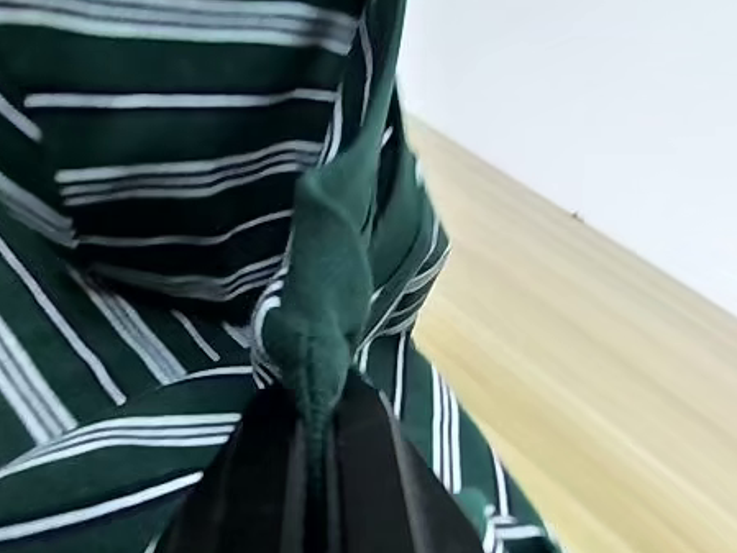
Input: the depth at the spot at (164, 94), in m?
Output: 0.132 m
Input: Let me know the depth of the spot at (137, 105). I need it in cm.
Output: 13.0 cm
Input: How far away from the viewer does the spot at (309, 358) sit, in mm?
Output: 77 mm
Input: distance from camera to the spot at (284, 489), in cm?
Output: 6.1 cm
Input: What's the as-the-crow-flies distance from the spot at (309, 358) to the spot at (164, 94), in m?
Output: 0.092 m
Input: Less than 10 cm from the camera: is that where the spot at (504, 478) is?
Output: no
